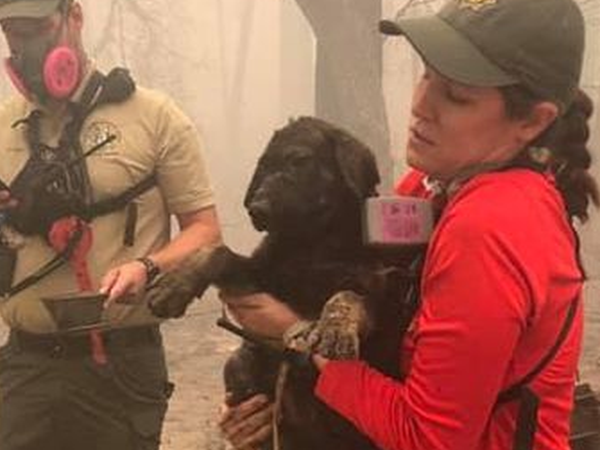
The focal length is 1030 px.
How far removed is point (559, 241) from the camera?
1.87 metres

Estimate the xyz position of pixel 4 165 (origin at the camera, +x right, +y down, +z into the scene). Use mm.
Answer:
(-1007, -204, 3642)

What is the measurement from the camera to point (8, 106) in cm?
373

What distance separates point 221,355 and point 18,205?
20.9 ft

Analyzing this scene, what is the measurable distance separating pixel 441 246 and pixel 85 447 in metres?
2.08

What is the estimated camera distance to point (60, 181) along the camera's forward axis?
3.53 metres

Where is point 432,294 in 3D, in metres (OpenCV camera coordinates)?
(0.24, 0.12, 1.83)

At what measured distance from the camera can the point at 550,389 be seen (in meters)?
1.93

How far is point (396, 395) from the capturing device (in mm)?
1900

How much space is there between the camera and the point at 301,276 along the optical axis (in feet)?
8.09

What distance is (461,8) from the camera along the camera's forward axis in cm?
198

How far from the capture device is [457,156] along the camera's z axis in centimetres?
195

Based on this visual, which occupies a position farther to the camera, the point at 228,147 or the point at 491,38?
the point at 228,147

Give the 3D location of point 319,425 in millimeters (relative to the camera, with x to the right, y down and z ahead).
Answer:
(44, 435, 2260)

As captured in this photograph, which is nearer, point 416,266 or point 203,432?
point 416,266

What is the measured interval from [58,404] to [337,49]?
7.66 meters

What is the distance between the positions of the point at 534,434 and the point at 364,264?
678mm

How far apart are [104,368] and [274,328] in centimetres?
145

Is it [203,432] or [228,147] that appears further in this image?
[228,147]

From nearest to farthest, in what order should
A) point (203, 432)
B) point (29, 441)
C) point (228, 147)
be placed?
1. point (29, 441)
2. point (203, 432)
3. point (228, 147)

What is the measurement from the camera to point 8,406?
11.6 ft

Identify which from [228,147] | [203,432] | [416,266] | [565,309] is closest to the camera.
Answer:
[565,309]

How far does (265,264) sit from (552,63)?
0.95 m
